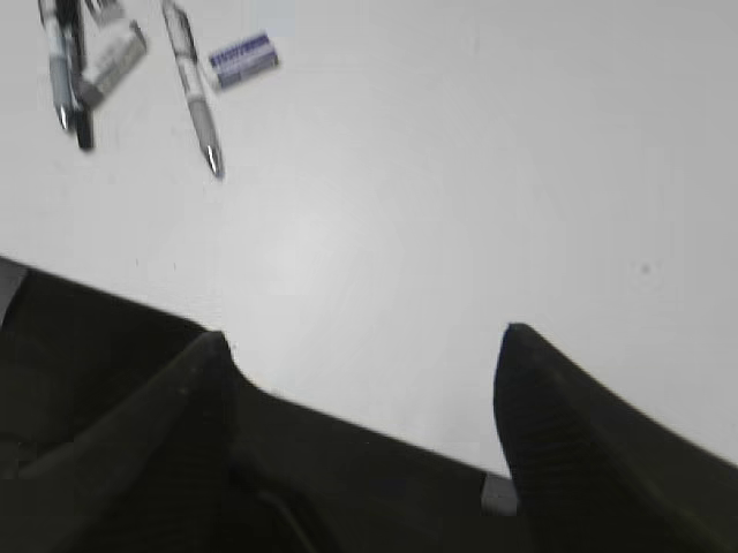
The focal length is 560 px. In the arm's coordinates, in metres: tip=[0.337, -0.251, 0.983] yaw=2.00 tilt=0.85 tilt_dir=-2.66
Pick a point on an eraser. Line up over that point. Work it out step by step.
Eraser: pixel (251, 57)
Going straight down, the gripper lands at: (383, 455)
Error right in the picture ≈ -0.079 m
Error up in the picture ≈ 0.245 m
Picture right, in the arm's axes = (cos(yaw), sin(yaw)) = (cos(2.00), sin(2.00)) = (-0.416, 0.909)
Picture up, in the arm's axes = (-sin(yaw), cos(yaw)) = (-0.909, -0.416)
Move = error right × picture right + error up × picture up = -0.079 × (-0.416, 0.909) + 0.245 × (-0.909, -0.416) = (-0.190, -0.174) m
Goal = tip + move = (0.337, -0.251) + (-0.190, -0.174) = (0.147, -0.425) m
Length of the move = √((-0.190)² + (-0.174)²) = 0.258 m
Lined up before moving (within 0.02 m)? 0.258 ≥ 0.02, so no
